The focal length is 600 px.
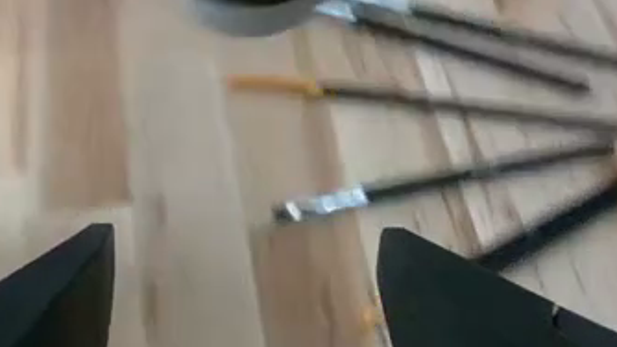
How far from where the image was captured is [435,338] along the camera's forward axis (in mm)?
91

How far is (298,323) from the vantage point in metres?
0.226

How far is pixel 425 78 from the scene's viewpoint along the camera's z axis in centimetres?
27.7

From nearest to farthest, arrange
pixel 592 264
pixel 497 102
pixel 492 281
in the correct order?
pixel 492 281 < pixel 592 264 < pixel 497 102

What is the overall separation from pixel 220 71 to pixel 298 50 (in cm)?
3.7

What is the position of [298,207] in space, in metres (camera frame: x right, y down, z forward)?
(-0.005, 0.014, 0.244)

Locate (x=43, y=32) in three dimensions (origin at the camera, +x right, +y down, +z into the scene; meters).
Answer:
(-0.127, -0.068, 0.269)

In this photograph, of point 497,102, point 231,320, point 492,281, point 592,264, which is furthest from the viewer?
point 497,102

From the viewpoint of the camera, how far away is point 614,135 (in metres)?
0.273

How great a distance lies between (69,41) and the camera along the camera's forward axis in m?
0.268

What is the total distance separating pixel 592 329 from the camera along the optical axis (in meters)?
0.076

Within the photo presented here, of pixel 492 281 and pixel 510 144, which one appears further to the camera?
pixel 510 144

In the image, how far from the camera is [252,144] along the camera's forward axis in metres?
0.255

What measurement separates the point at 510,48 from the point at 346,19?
0.244ft

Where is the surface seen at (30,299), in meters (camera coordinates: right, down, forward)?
(-0.035, 0.016, 0.070)

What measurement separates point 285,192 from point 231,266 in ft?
0.125

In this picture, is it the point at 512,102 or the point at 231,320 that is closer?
the point at 231,320

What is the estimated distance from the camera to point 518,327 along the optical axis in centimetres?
7.5

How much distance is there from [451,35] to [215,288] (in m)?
0.158

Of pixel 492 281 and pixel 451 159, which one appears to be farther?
pixel 451 159

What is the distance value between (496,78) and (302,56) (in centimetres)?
8.5

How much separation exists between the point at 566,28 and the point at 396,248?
23.1 centimetres

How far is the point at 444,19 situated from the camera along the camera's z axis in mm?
289
